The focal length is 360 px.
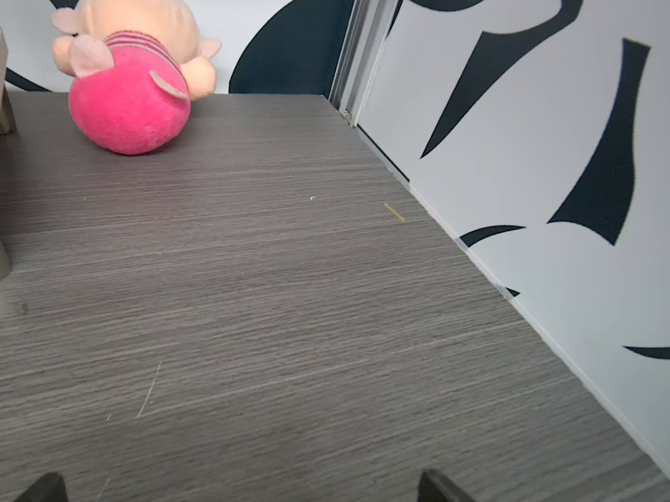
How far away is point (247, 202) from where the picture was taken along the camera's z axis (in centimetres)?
27.7

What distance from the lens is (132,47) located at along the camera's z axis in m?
0.24

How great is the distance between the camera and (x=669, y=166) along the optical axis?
275 millimetres

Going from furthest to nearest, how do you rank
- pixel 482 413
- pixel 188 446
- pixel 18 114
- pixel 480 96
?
pixel 480 96
pixel 18 114
pixel 482 413
pixel 188 446

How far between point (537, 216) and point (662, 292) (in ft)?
0.29

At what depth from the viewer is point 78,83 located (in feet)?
0.75

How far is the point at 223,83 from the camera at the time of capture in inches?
17.07

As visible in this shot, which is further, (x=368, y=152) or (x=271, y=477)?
(x=368, y=152)

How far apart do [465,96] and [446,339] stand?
239 millimetres

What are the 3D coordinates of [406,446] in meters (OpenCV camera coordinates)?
(0.032, 0.087, 0.178)

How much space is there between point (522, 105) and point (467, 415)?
24.5cm

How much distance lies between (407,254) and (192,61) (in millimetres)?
225

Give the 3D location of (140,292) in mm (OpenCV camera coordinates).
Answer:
(-112, 22, 189)

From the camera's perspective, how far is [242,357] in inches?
7.20

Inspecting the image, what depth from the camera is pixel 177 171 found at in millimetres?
279

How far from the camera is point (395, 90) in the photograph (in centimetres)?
46.3

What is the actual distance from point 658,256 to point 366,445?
0.732ft

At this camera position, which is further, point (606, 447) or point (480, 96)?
point (480, 96)

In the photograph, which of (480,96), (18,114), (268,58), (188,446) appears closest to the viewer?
(188,446)

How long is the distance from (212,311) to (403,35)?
0.38m

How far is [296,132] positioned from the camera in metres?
0.38

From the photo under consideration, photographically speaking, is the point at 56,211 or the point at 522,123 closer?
the point at 56,211

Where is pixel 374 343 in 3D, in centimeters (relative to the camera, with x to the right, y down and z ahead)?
(2.1, 5.1, 21.9)
